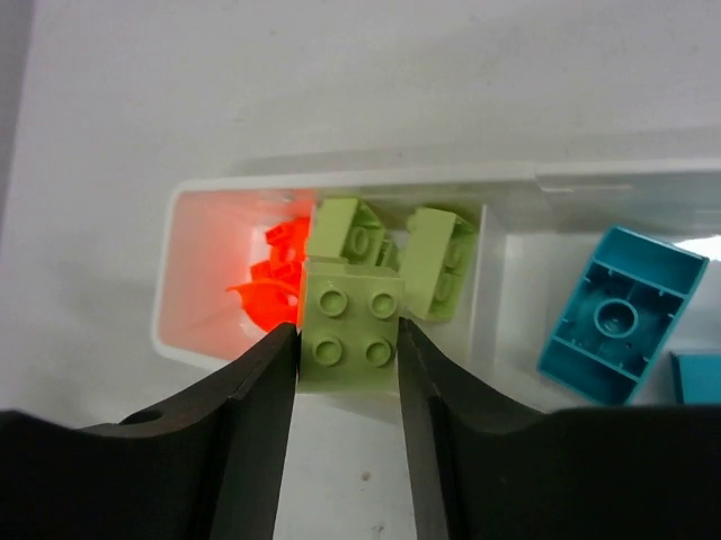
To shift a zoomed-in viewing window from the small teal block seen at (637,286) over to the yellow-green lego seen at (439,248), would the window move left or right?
Left
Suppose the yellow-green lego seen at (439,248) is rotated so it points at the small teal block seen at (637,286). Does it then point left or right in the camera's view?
Right
